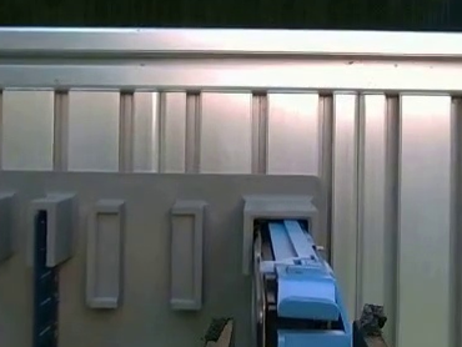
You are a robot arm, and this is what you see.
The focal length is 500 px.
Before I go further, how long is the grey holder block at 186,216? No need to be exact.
around 61 millimeters
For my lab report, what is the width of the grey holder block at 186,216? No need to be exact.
That'd be about 18 millimeters.
